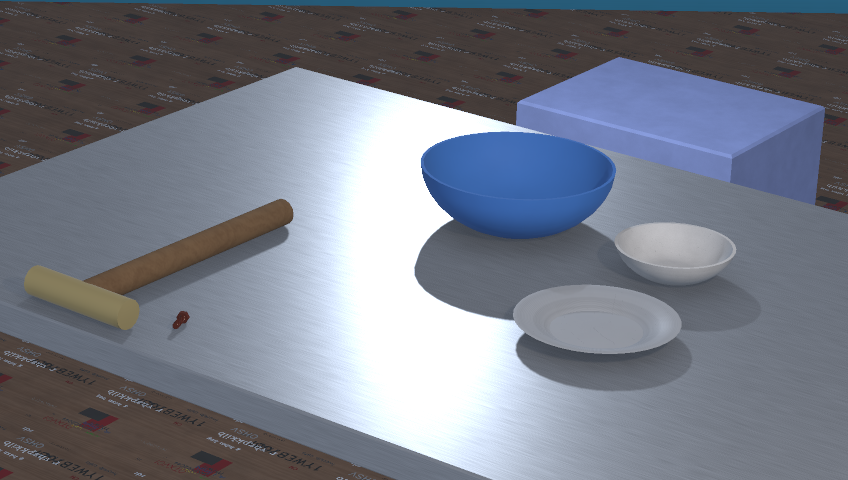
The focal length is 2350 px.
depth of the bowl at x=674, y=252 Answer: Approximately 2.15 meters.
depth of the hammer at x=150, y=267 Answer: Approximately 2.04 meters.
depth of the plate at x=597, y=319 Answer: Approximately 2.01 meters.
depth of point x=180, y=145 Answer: Approximately 2.39 meters.
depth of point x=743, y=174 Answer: Approximately 3.33 meters.
